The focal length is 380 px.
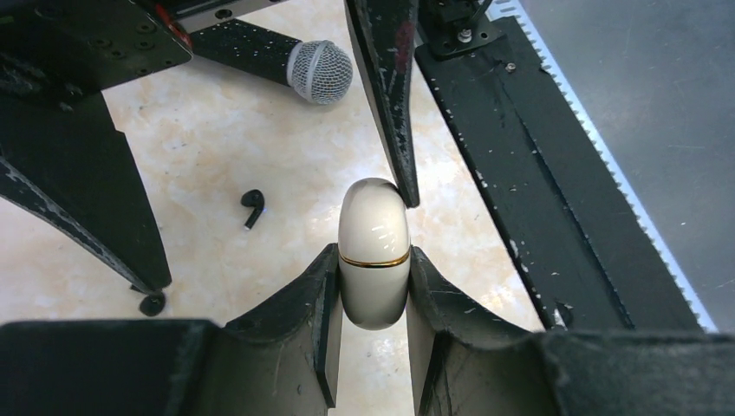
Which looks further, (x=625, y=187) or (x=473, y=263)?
(x=625, y=187)

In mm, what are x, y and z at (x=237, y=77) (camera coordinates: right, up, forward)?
(-122, 117, 335)

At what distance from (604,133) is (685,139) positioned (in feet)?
0.266

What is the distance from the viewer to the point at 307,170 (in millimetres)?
313

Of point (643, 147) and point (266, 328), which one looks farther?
point (643, 147)

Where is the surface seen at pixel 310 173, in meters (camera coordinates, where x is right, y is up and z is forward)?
(-0.052, 0.028, 0.312)

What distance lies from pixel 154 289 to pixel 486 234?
0.247 m

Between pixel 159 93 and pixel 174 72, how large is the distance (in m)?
0.024

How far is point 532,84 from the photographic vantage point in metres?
0.355

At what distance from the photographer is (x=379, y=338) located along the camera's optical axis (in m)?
0.277

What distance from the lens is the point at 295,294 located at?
9.3 cm

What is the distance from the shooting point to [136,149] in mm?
305

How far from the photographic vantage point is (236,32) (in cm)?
30.7

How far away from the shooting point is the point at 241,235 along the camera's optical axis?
0.291 metres

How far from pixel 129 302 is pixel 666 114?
496 millimetres

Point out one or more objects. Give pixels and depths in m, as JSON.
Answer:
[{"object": "black base rail", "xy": [519, 174], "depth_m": 0.327}]

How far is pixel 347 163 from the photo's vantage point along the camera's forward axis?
1.044ft
